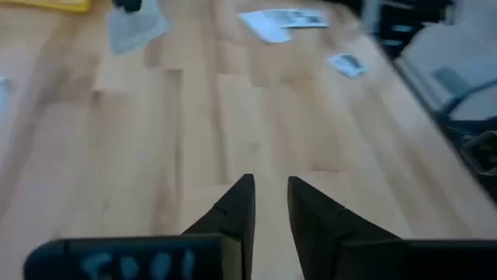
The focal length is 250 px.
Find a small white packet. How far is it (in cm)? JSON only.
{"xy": [345, 62], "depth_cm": 41.0}
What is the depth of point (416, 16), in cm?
60.7
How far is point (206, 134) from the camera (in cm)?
25.7
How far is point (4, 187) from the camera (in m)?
0.183
